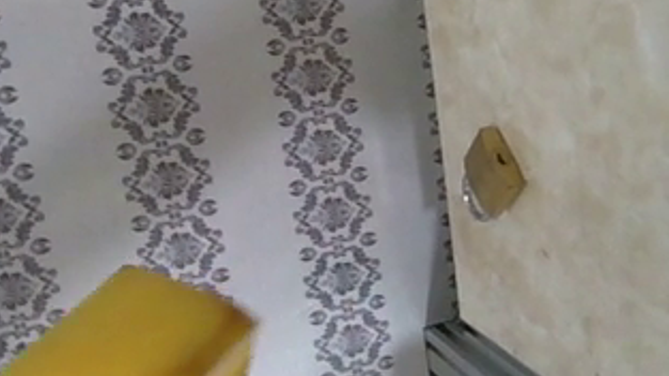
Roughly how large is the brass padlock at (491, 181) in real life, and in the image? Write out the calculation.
Real span ≈ 5.0 cm
Opposite edges: (472, 143), (505, 210)
Span in pixels = √((505 − 472)² + (210 − 143)²) = 75 px
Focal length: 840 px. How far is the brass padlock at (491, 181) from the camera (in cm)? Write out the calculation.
Depth = focal length × real span ÷ span in pixels = 840 × 5.0 ÷ 75 = 56.0 cm
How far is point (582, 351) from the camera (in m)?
0.518
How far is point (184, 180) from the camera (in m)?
0.681
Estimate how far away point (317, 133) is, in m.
0.710
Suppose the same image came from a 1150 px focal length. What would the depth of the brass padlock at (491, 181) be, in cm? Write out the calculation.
Depth = focal length × real span ÷ span in pixels = 1150 × 5.0 ÷ 75 = 76.7 cm
